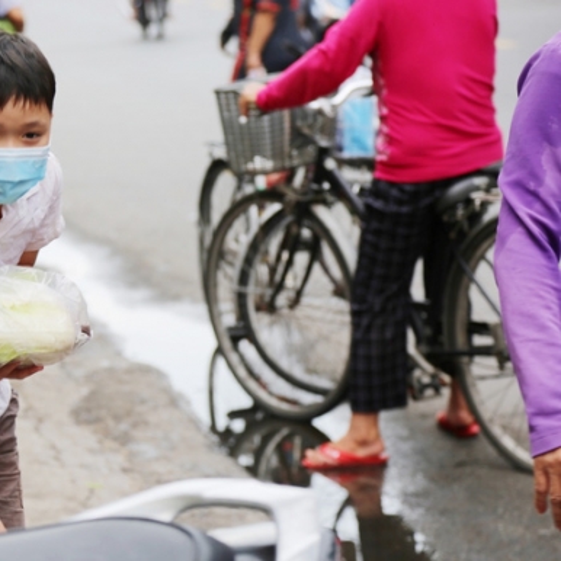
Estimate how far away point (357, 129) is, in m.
5.32
